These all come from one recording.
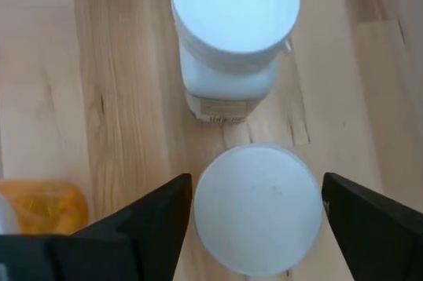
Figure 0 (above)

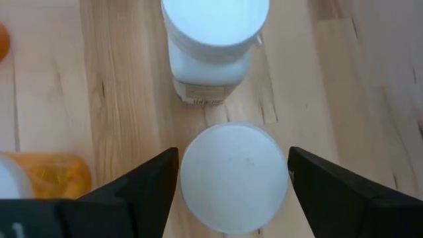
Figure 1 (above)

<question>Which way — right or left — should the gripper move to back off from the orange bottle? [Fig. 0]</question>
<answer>Right</answer>
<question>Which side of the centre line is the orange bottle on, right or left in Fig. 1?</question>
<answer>Left</answer>
